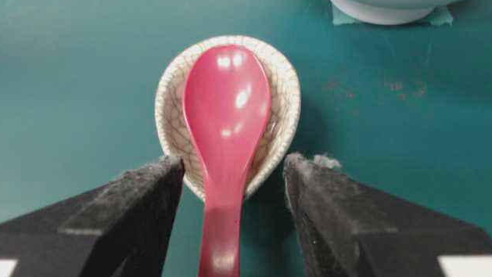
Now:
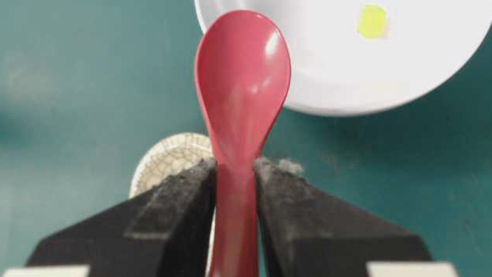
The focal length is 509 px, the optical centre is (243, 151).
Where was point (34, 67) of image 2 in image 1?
[39, 8]
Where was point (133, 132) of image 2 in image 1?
[153, 63]
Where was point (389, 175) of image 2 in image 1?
[466, 101]
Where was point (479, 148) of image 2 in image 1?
out of view
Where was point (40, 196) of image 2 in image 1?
[25, 125]
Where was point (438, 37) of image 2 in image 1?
out of view
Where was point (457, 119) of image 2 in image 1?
out of view
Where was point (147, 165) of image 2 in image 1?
[179, 62]
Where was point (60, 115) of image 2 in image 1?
[64, 48]
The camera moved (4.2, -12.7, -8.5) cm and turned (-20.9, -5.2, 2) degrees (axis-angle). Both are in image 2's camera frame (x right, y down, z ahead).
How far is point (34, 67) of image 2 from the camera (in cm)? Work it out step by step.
Match in image 1: (39, 8)
Lens distortion: small
Corrected for the turn = (39, 8) rotated by (20.9, 5.2, -2) degrees = (49, -208)
Disparity in y = -208 − 67 = -275 px
Pixels from centre = -208 − 151 = -359 px
Depth = (focal length × move down − pixels from centre × move ahead) ÷ disparity = (509 × (-12.7) − (-359) × (-8.5)) ÷ (-275) = (-6464.3 − 3051.5) ÷ (-275) = -9515.8 ÷ (-275) = 34.6 cm
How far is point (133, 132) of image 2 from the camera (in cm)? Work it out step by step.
Match in image 1: (153, 63)
Lens distortion: small
Corrected for the turn = (153, 63) rotated by (20.9, 5.2, -2) degrees = (184, -146)
Disparity in y = -146 − 132 = -278 px
Pixels from centre = -146 − 151 = -297 px
Depth = (focal length × move down − pixels from centre × move ahead) ÷ disparity = (509 × (-12.7) − (-297) × (-8.5)) ÷ (-278) = (-6464.3 − 2524.5) ÷ (-278) = -8988.8 ÷ (-278) = 32.3 cm
